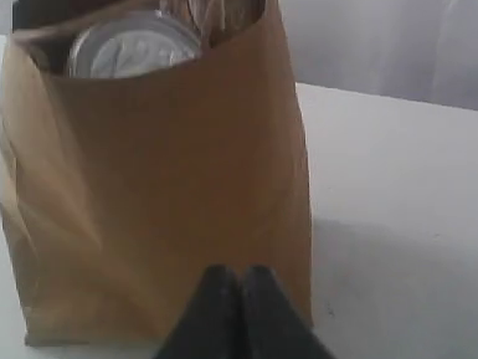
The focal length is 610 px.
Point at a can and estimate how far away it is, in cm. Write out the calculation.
Position in the image: (144, 41)
Edges: (69, 61), (189, 29)
Size in pixels = √((189 − 69)² + (61 − 29)²) = 124 px
Physical size ≈ 5.9 cm
Distance = focal length × physical size / size in pixels = 610 × 5.9 / 124 = 29.0 cm
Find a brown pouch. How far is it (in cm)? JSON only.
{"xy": [149, 178], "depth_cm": 30.2}
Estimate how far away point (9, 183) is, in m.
0.38
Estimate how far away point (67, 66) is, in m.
0.28
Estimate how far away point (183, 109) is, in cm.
27.8
